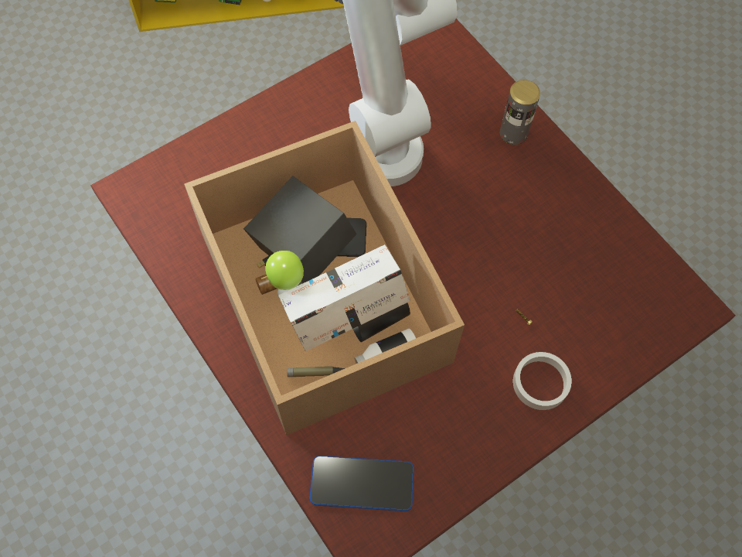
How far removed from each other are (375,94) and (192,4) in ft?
4.880

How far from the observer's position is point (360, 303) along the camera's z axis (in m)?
1.353

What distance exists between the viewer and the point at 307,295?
1348 millimetres

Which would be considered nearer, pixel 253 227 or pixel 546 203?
pixel 253 227

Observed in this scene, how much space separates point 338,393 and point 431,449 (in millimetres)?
190

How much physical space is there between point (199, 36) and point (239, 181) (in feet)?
4.526

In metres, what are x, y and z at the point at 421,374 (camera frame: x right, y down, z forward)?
(0.083, 0.158, 1.434)

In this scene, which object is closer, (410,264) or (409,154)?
(410,264)

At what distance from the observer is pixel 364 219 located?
5.129 ft

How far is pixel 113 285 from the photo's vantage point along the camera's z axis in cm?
230.6

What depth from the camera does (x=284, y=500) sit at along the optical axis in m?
2.076

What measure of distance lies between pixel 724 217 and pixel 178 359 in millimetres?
1525

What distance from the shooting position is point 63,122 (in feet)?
8.268

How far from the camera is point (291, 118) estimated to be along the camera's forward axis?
1656 mm

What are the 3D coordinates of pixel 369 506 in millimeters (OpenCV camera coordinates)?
(-3, 351, 1346)

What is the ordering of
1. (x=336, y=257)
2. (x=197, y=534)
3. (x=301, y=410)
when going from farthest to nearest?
(x=197, y=534), (x=336, y=257), (x=301, y=410)

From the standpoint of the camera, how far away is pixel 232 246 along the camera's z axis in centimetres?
153.8
